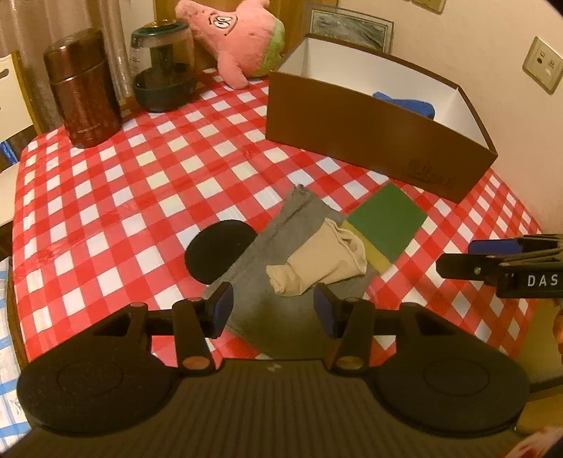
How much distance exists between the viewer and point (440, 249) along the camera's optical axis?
0.304 meters

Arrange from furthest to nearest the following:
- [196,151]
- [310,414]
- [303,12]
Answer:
[303,12] > [196,151] > [310,414]

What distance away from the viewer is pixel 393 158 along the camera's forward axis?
0.337 meters

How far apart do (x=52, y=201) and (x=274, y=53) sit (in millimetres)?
485

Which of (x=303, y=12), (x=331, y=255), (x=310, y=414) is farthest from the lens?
(x=303, y=12)

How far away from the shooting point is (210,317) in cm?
10.1

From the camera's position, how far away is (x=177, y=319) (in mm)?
86

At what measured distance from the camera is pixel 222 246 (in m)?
0.276

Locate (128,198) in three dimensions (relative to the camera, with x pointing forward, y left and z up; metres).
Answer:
(0.308, 0.191, 0.036)

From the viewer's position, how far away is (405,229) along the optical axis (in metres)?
0.272

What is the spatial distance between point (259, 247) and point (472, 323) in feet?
0.947

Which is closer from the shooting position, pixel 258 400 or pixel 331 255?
pixel 258 400

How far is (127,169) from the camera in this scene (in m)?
0.336

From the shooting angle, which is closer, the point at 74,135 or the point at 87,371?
the point at 87,371

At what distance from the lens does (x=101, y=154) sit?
1.147 ft

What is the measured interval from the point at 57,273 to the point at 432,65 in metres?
0.788

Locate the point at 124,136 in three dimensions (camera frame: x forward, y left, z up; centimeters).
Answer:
(37.7, 25.4, 15.1)

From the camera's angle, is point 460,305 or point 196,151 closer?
point 460,305

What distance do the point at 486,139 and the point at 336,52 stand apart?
330 millimetres

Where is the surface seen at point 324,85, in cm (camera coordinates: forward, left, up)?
(28.5, -6.2, 17.0)

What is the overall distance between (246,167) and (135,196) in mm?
156

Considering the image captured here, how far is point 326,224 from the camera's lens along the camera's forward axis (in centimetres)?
26.8

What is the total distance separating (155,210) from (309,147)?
23.3 cm
